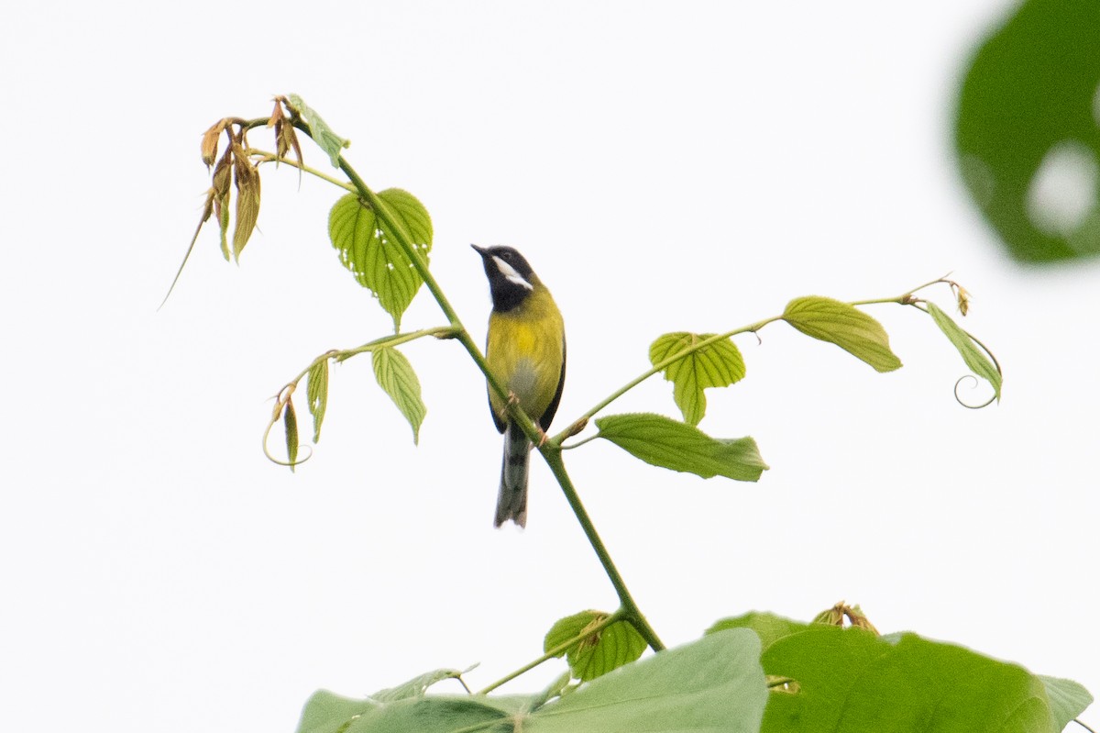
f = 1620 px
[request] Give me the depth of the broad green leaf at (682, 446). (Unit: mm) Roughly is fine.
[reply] roughly 776 mm
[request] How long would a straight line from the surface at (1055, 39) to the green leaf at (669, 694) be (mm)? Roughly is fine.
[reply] roughly 257 mm
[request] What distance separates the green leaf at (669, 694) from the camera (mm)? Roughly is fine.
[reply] roughly 577 mm
